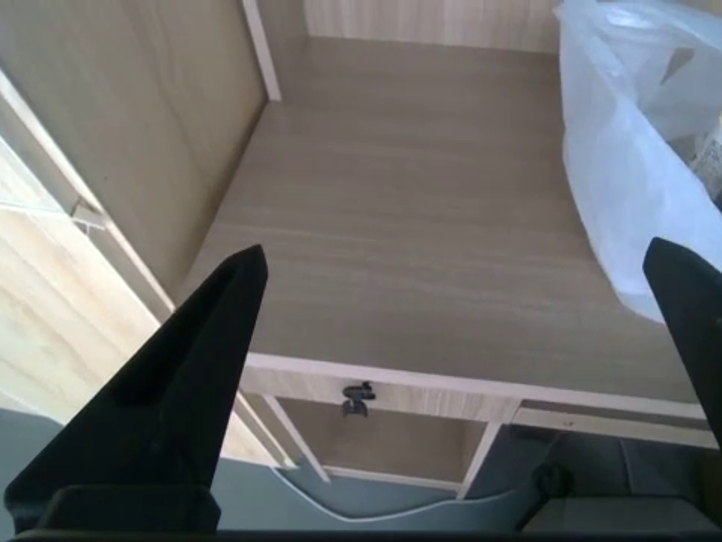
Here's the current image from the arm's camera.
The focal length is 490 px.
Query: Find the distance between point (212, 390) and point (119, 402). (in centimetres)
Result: That's roughly 1.9 cm.
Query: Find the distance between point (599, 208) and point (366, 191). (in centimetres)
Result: That's roughly 23.3 cm.
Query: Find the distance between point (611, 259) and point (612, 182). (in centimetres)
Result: That's roughly 6.0 cm.
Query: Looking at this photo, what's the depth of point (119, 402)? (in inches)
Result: The camera is 3.4 in from point (119, 402).
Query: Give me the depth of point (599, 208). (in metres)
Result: Somewhere near 0.377 m.
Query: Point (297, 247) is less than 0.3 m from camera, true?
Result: no
